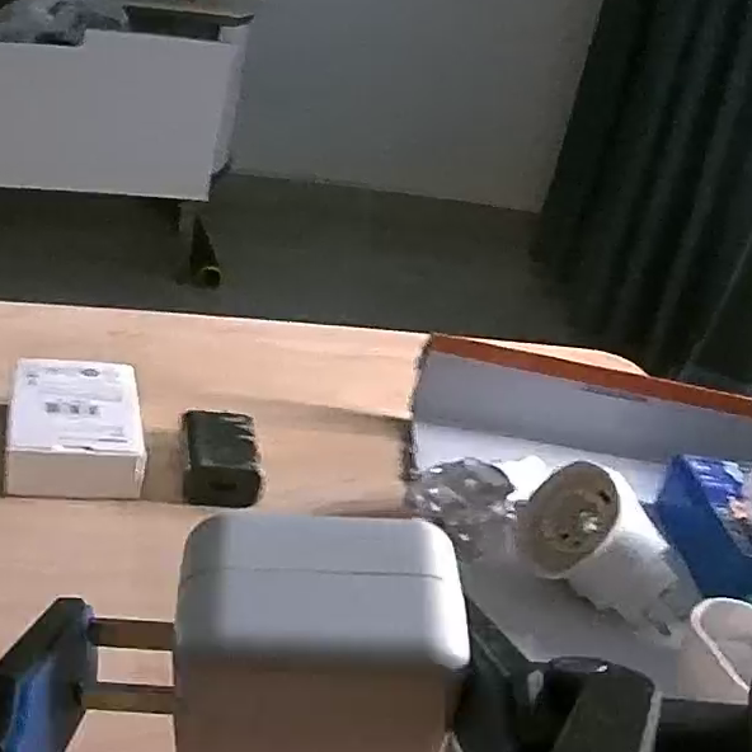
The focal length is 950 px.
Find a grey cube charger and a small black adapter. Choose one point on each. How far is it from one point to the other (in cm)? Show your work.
Grey cube charger: at (316, 648), depth ≈ 11.6 cm
Small black adapter: at (217, 451), depth ≈ 40.6 cm
Gap in the image plane ≈ 3.0 cm
Depth gap = 40.6 − 11.6 = 29.0 cm
Total distance = √(gap in the image plane² + depth gap²) = √(3.0² + 29.0²) = 29.2 cm
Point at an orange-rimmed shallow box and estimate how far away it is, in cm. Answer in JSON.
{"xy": [600, 402], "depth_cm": 48.4}
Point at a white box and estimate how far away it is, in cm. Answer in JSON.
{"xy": [75, 427], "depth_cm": 39.6}
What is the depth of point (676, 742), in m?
0.093
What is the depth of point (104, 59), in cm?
114.8
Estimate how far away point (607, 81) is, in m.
1.524
